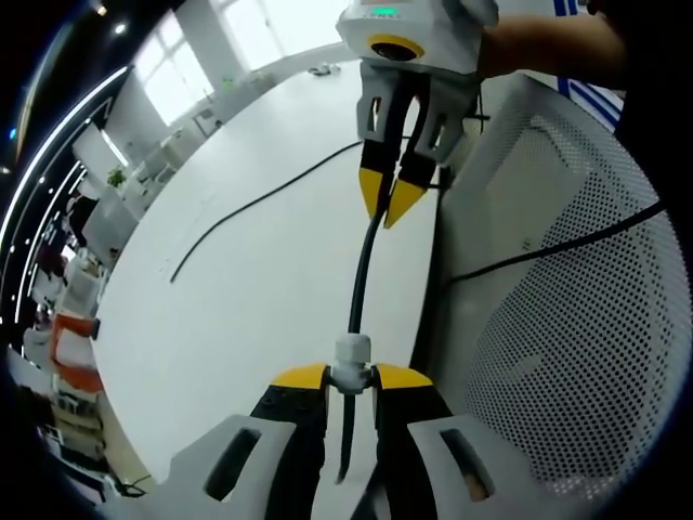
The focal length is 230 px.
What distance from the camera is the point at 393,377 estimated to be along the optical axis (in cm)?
9.0

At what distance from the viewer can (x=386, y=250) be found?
12.41 inches

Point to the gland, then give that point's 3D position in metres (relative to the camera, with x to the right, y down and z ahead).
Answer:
[352, 363], at (0.002, 0.053, 0.111)

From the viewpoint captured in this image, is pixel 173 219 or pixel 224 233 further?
pixel 173 219

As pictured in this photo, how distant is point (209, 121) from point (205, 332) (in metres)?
3.217

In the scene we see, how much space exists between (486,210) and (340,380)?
0.223 meters

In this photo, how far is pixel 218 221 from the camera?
47.0 cm

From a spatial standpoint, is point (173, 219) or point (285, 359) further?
point (173, 219)

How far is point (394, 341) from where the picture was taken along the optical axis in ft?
0.816

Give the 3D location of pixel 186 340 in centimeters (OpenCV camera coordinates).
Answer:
(-29.4, 14.3, 32.1)

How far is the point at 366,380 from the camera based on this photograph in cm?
10.8

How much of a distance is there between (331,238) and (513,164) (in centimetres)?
27.0

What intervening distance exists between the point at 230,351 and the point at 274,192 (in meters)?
0.331

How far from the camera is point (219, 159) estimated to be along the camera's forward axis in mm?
702

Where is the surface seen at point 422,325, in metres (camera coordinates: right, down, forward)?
(0.088, 0.077, 0.259)

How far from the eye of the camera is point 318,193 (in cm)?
41.7

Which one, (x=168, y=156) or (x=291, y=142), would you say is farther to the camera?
(x=168, y=156)

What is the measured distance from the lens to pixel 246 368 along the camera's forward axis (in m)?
0.272

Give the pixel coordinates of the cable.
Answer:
(363,271)
